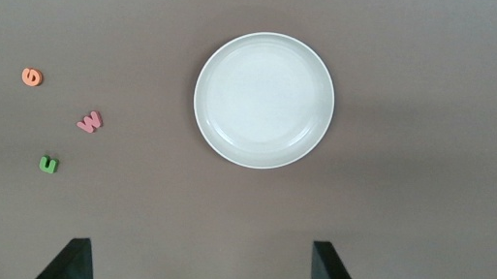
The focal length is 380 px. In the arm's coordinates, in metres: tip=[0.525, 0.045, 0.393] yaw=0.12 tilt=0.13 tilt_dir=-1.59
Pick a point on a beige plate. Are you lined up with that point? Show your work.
Beige plate: pixel (264, 101)
Where the gripper would land: (224, 89)
Error right in the image ≈ 0.057 m
Error up in the image ≈ -0.018 m
Image right, in the arm's axes = (cos(yaw), sin(yaw)) = (cos(0.12), sin(0.12)) = (0.993, 0.120)
Image up, in the arm's axes = (-sin(yaw), cos(yaw)) = (-0.120, 0.993)
Move = error right × image right + error up × image up = 0.057 × (0.993, 0.120) + (-0.018) × (-0.120, 0.993) = (0.059, -0.011) m
Goal = tip + move = (0.525, 0.045) + (0.059, -0.011) = (0.584, 0.034) m
Length of the move = √(0.059² + (-0.011)²) = 0.060 m
Lined up (within 0.02 m)? 0.060 ≥ 0.02, so no
